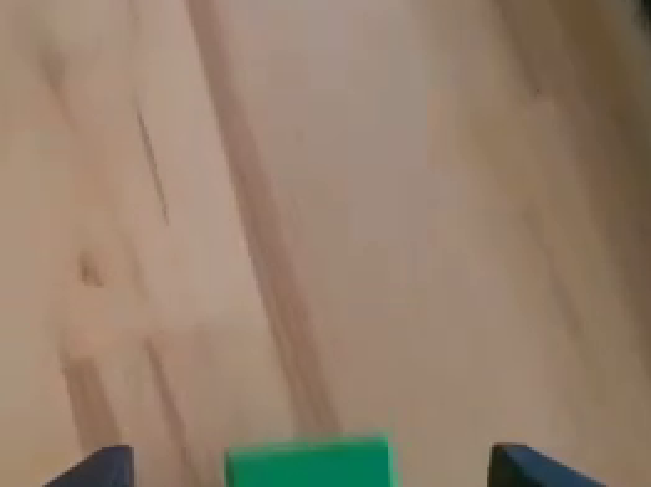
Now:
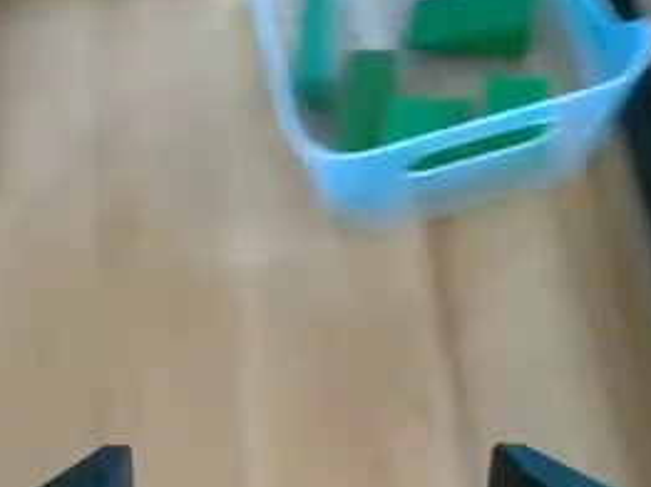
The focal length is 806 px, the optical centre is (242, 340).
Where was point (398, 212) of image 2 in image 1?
out of view
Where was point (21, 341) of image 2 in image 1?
out of view
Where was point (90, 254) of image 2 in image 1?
out of view
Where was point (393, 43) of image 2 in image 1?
out of view
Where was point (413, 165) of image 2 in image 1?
out of view
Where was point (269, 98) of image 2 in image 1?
out of view
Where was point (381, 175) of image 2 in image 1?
out of view
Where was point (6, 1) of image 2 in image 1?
out of view
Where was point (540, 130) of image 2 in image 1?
out of view
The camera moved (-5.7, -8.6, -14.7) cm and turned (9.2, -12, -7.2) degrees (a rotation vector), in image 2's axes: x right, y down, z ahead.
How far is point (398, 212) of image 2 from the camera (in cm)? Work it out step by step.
In image 1: out of view, so can't triangulate
Depth ≈ 37.7 cm
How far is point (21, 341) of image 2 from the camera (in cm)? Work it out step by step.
In image 1: out of view, so can't triangulate
Depth ≈ 39.4 cm
